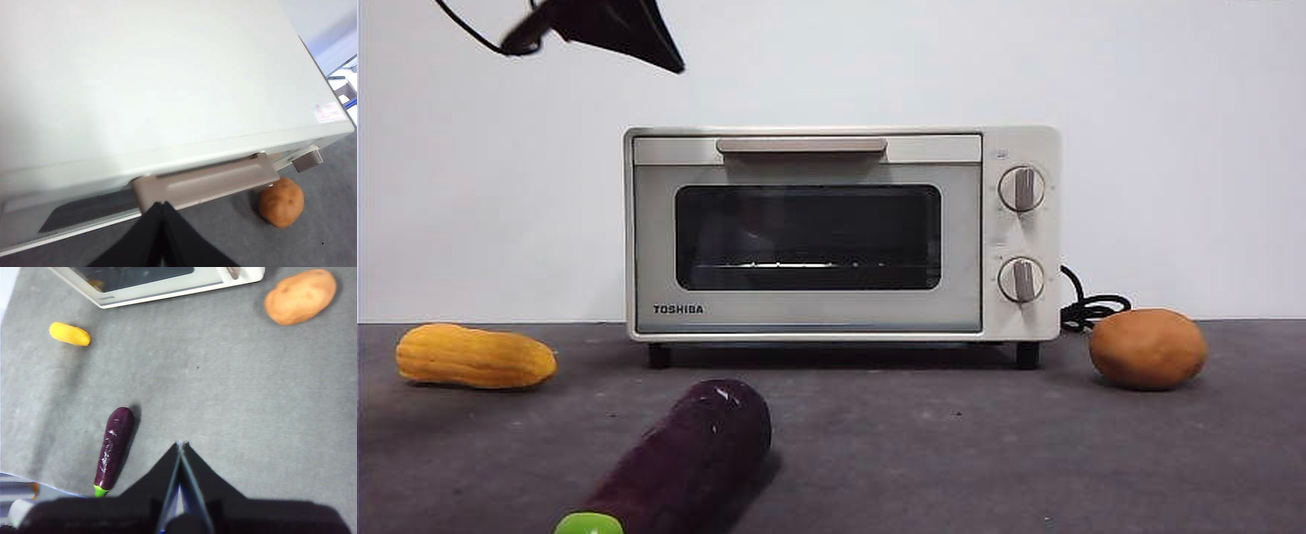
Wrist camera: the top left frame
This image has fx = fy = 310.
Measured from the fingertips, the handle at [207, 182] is 0.105 m away.
